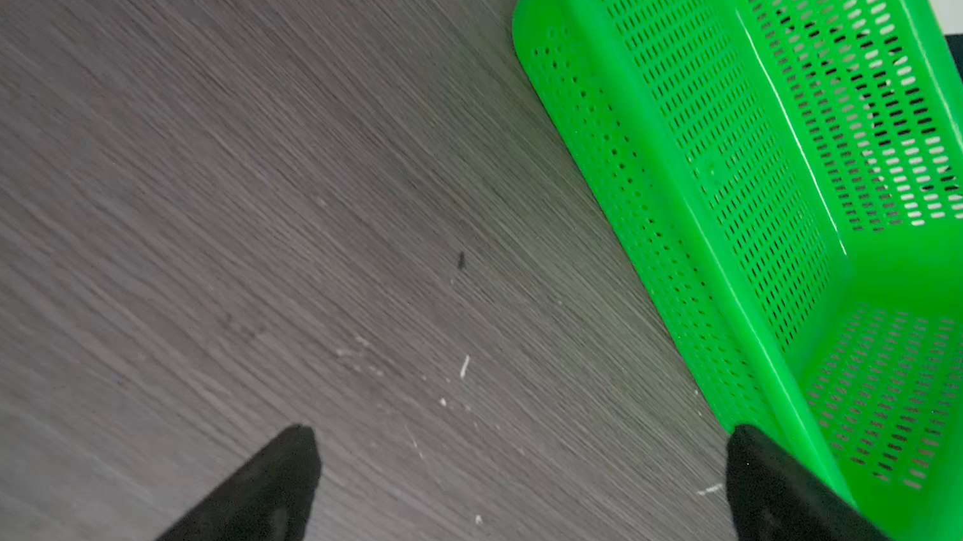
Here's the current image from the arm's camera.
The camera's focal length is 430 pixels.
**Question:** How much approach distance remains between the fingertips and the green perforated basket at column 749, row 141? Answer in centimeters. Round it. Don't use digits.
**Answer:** twenty-six centimetres

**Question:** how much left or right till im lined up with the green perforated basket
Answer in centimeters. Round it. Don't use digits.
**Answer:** nineteen centimetres to the right

